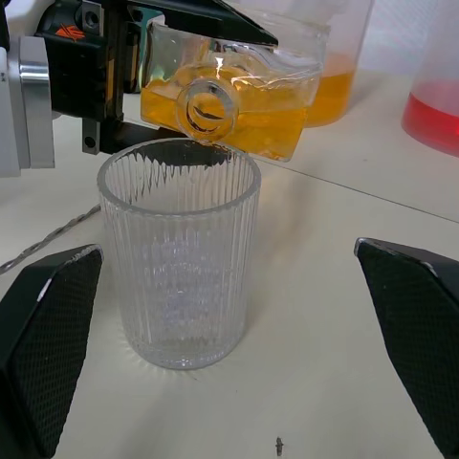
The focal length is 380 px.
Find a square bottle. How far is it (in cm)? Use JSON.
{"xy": [241, 90], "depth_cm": 17.7}
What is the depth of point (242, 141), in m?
0.192
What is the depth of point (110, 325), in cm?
20.5
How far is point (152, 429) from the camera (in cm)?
15.9
